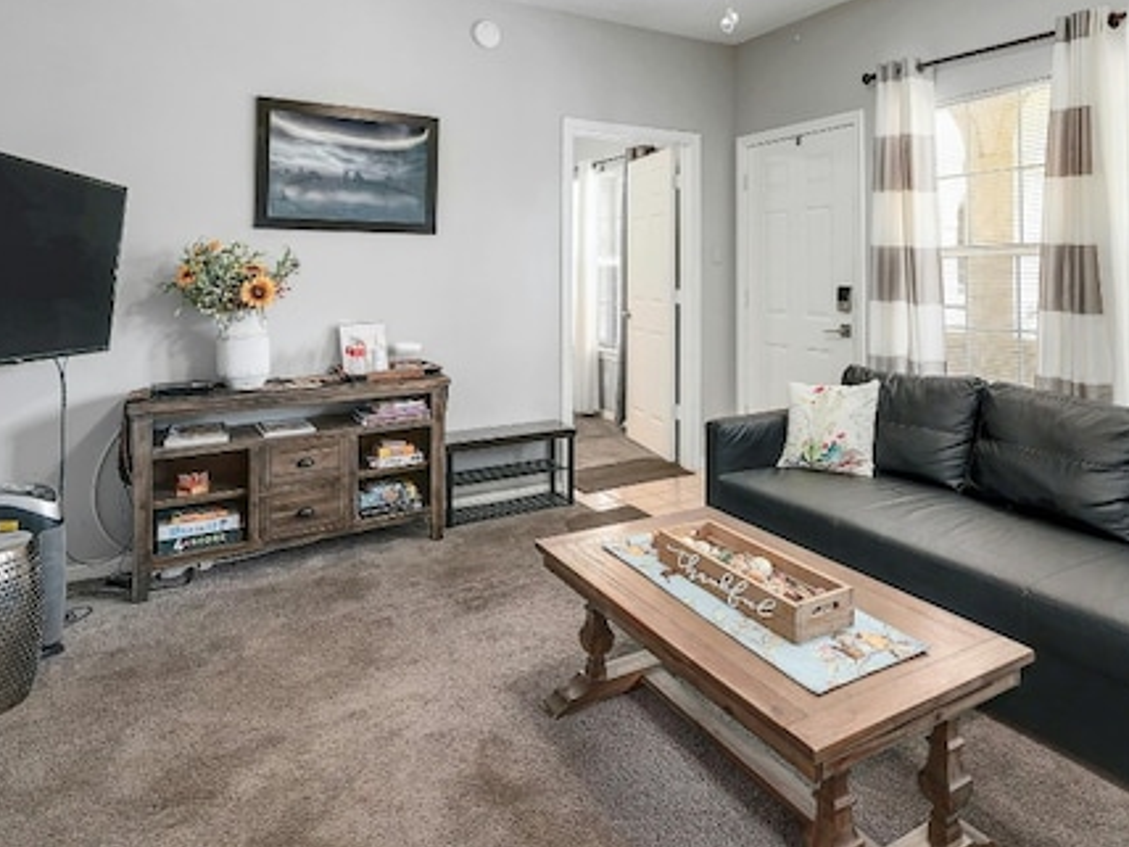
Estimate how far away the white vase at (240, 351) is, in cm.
324.4
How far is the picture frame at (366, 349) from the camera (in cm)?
367.8
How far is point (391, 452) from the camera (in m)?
3.579
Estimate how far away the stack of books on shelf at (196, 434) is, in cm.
313.3
